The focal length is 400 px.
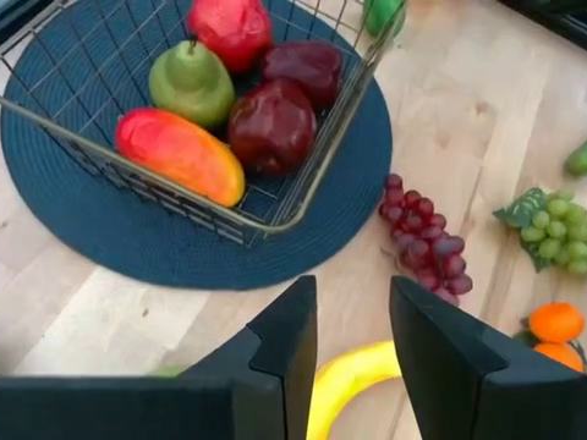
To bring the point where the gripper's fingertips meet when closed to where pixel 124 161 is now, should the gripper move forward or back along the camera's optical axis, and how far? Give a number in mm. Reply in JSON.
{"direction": "forward", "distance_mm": 140}

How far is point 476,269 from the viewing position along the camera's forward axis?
39.4cm

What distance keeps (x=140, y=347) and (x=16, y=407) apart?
31.1 centimetres

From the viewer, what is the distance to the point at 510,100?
1.626ft

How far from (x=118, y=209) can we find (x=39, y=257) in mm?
70

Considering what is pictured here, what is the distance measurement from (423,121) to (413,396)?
1.389 feet

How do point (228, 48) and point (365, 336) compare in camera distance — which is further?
point (228, 48)

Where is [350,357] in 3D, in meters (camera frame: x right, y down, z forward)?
(0.046, 0.110, 0.312)

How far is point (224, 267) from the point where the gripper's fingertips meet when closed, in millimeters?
258

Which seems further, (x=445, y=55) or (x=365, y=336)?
(x=445, y=55)

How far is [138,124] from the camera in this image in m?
0.333

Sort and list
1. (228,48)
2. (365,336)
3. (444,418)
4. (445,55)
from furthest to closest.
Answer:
(445,55) → (228,48) → (365,336) → (444,418)

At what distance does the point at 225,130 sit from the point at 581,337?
1.364 feet

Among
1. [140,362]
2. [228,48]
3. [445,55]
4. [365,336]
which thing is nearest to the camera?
[140,362]

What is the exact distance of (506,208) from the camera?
1.312ft

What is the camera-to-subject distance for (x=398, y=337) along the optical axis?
96mm

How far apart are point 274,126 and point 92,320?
0.706 ft

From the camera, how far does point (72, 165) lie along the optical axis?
14.52 inches

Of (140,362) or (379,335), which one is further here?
(379,335)

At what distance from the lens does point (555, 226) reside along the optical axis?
1.254 ft

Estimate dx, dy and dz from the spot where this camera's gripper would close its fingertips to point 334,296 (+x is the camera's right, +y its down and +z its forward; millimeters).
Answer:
(21, 50, 252)

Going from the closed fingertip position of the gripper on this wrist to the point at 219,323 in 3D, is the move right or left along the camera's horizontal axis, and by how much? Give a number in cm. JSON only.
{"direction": "left", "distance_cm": 7.9}

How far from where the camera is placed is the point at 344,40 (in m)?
0.486

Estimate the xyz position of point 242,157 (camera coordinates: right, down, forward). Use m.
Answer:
(-0.044, -0.055, 0.349)

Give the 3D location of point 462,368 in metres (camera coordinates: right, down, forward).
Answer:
(0.027, 0.024, 0.061)

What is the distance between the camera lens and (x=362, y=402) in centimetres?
32.8

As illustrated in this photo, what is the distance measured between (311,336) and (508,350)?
36 millimetres
